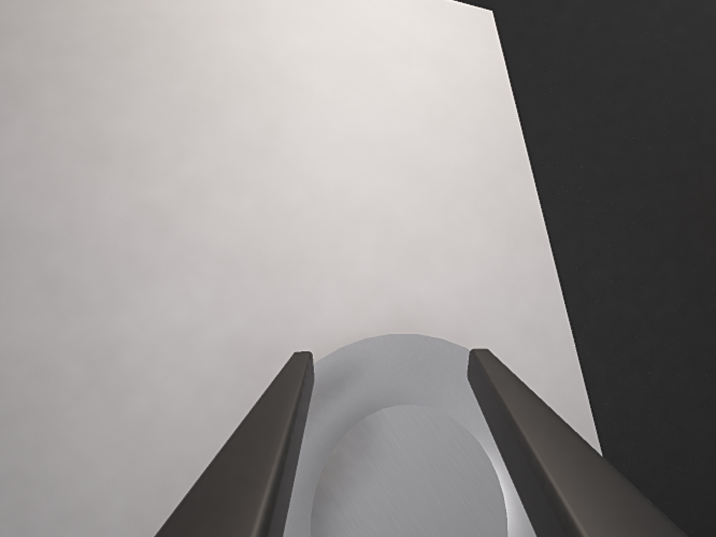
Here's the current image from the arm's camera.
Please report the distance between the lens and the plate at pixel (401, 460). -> 22.7 centimeters.
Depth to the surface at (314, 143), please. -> 32.4 centimeters.
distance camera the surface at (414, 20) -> 43.6 centimeters.
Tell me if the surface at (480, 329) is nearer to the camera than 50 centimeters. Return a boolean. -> True
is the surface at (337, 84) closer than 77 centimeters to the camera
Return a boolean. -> True
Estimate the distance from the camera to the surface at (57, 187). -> 25.8 centimeters.
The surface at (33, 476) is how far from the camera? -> 19.2 centimeters.
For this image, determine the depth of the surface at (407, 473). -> 22.5 centimeters.
